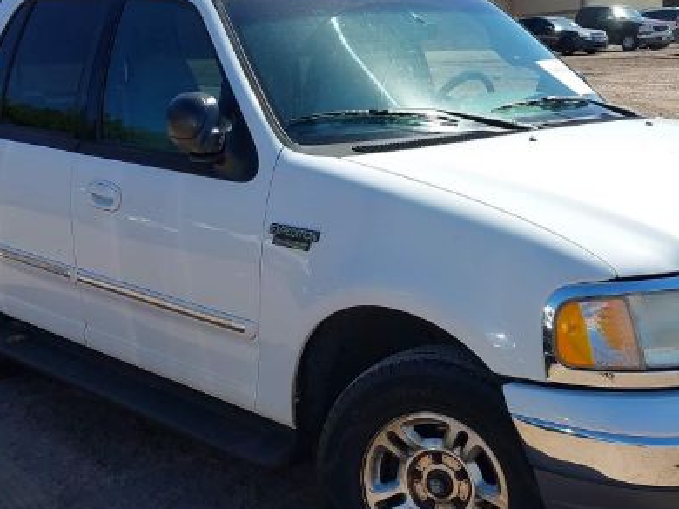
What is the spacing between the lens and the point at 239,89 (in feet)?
13.0

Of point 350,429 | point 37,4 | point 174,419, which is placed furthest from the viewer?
point 37,4

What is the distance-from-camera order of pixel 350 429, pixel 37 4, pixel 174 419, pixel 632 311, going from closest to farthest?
pixel 632 311 < pixel 350 429 < pixel 174 419 < pixel 37 4

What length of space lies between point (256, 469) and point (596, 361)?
2.18m

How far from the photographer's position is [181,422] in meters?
4.16

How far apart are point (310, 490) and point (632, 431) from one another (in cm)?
198

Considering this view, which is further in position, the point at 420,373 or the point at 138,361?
the point at 138,361

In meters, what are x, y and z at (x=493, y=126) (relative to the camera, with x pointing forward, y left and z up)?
(4.03, -0.56, 0.47)

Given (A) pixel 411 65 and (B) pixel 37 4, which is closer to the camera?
(A) pixel 411 65

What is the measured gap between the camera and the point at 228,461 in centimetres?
487

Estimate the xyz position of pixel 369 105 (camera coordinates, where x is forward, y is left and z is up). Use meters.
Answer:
(4.00, -0.11, 0.54)

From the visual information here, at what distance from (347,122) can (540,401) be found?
1354mm

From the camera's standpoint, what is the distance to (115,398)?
449 centimetres

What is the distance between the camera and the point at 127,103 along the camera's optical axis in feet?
14.8

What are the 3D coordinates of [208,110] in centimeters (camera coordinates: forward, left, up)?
(382, 45, 50)

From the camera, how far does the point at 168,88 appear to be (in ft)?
14.4

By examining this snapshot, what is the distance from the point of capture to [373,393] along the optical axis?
11.2 feet

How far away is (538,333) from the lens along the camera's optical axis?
302 cm

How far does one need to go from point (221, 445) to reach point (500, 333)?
131cm

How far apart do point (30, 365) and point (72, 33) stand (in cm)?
151

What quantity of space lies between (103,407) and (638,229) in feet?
11.0

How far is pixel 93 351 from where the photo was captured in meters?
4.89
